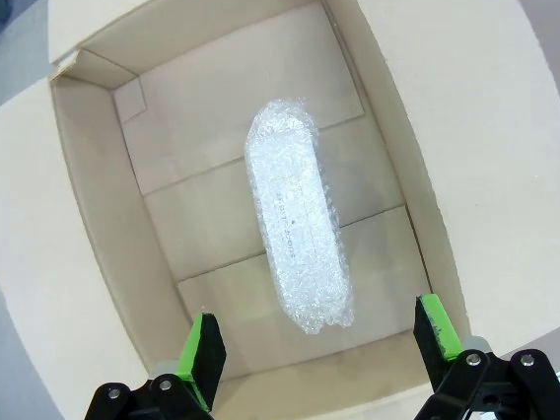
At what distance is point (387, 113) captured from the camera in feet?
0.861

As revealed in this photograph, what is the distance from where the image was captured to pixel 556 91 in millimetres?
189

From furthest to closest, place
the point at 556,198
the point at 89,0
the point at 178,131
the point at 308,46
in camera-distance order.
the point at 178,131 → the point at 308,46 → the point at 89,0 → the point at 556,198

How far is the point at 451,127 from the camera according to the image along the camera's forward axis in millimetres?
208

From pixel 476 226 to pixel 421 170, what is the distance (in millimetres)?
54

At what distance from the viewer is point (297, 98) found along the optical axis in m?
0.323

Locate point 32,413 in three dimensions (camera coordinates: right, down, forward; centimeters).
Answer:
(-65.5, 52.9, 65.9)

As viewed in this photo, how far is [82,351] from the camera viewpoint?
26.3 centimetres

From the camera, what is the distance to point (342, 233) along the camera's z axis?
1.082 ft

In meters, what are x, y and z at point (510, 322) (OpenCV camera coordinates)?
(0.169, 0.084, 0.216)

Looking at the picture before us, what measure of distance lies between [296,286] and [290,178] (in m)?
0.079

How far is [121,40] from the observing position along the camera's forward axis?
0.267 meters

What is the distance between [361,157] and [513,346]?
0.693 ft

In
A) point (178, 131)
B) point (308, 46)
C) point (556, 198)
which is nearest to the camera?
point (556, 198)

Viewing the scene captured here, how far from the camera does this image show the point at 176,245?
35.7 cm

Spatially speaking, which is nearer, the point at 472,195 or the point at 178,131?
the point at 472,195

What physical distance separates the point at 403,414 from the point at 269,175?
217 mm

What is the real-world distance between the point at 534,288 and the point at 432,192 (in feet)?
0.361

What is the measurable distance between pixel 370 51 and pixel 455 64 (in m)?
0.064

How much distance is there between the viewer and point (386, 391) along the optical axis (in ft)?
0.831

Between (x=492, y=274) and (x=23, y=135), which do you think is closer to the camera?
(x=492, y=274)

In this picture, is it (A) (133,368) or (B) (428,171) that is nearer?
(B) (428,171)

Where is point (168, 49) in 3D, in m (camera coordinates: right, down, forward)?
(-0.111, -0.157, 0.315)
